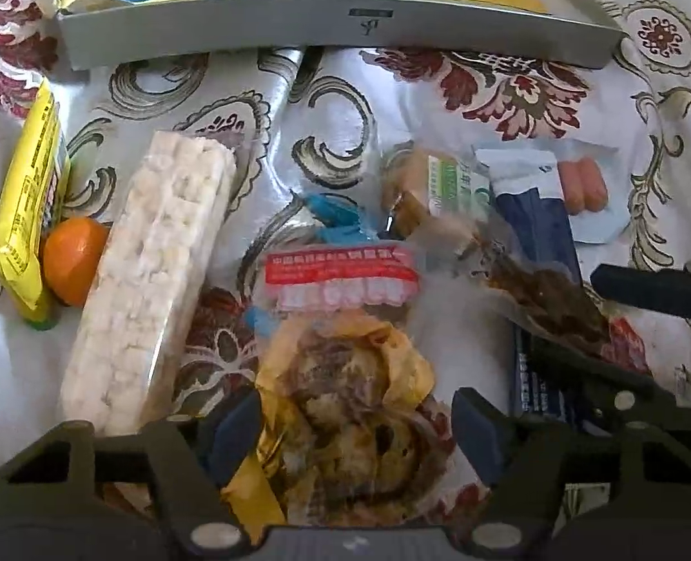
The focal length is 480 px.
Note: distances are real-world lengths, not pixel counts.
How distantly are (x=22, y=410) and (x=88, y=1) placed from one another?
194 mm

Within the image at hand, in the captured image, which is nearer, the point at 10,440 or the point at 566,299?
the point at 10,440

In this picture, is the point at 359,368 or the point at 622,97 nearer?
the point at 359,368

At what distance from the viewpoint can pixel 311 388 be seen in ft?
0.498

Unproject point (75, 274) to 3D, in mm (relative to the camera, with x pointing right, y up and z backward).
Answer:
(-107, 2, -168)

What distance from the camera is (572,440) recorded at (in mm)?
87

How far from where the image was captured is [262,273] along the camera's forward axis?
0.654 ft

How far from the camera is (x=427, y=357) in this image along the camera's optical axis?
0.650 feet

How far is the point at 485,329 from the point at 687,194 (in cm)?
18.4

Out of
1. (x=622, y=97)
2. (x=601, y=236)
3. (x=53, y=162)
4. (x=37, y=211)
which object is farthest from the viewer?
(x=622, y=97)

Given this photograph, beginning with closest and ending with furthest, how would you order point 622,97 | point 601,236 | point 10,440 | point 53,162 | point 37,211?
point 10,440 < point 37,211 < point 53,162 < point 601,236 < point 622,97

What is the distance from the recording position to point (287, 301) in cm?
17.3

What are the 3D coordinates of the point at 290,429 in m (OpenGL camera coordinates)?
(-0.018, -0.049, -0.151)

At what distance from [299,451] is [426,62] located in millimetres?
221

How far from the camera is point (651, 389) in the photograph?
12.7cm

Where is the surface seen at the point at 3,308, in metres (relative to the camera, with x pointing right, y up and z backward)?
(-0.150, -0.012, -0.171)

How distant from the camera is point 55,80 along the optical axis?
0.730 feet

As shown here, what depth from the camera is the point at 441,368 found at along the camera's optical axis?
0.193m

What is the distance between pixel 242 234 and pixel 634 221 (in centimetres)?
22.2

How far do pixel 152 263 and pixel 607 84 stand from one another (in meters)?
0.295

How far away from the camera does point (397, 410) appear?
0.149m

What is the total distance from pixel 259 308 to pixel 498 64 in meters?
0.200

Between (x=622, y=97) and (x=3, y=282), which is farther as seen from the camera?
(x=622, y=97)
